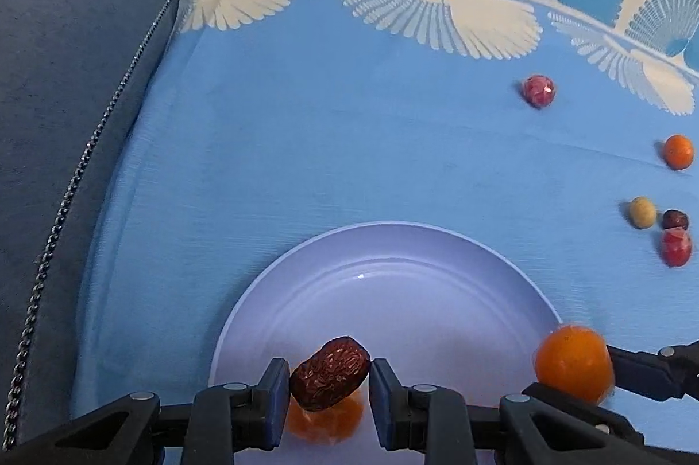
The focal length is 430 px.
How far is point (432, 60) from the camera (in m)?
0.367
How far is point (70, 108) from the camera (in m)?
0.204
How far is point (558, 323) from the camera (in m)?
0.217
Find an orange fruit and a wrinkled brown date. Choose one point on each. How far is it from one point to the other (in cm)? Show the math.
Orange fruit: pixel (572, 362), depth ≈ 15.2 cm
Wrinkled brown date: pixel (326, 377), depth ≈ 14.3 cm
Gap in the image plane ≈ 10.1 cm
Depth gap = 15.2 - 14.3 = 0.9 cm
Distance = √(gap in the image plane² + depth gap²) = √(10.1² + 0.9²) = 10.1 cm
